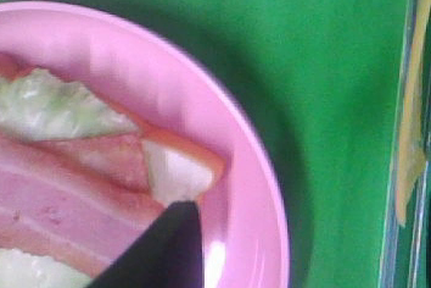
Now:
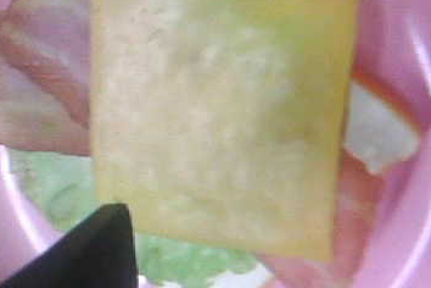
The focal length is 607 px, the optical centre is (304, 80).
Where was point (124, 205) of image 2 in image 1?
on the gripper
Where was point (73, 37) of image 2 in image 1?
out of view
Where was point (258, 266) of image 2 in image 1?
out of view
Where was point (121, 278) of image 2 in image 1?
on the gripper
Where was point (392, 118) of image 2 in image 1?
[189, 164]
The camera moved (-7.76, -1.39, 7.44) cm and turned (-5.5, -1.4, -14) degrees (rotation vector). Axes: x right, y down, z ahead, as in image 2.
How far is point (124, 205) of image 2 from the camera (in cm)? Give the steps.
In image 1: it moves with the camera, so can't triangulate
Estimated depth ≈ 11.3 cm
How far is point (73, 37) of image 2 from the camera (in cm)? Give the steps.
In image 1: out of view, so can't triangulate
Estimated depth ≈ 19.8 cm
